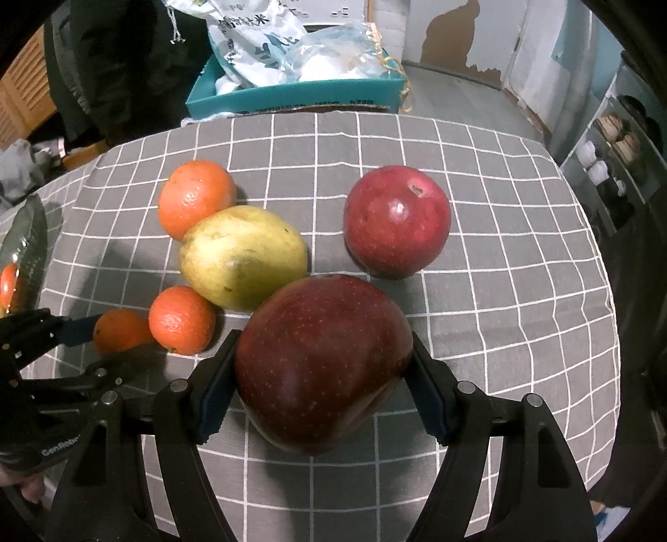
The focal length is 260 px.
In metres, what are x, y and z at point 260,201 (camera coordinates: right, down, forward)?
(-0.052, -0.057, 0.207)

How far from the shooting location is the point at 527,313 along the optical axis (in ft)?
0.509

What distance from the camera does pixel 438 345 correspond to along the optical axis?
0.517ft

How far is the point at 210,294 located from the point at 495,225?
231 millimetres

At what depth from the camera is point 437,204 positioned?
0.136 m

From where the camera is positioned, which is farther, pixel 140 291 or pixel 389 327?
pixel 140 291

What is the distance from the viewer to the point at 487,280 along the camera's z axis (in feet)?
0.569

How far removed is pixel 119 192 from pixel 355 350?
0.955ft

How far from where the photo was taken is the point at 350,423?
7.3 cm

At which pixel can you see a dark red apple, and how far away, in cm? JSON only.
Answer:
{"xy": [321, 363], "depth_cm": 7.0}

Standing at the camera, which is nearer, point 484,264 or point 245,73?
point 484,264

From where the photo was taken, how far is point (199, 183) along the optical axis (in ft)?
0.496

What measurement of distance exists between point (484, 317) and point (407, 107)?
0.376 m

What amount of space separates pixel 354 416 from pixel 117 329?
15.2 centimetres

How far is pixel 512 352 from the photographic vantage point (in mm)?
145

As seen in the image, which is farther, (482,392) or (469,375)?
(469,375)

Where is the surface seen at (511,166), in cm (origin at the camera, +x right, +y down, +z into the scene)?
(20.2, -11.1, 20.5)

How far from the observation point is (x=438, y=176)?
20.9 centimetres
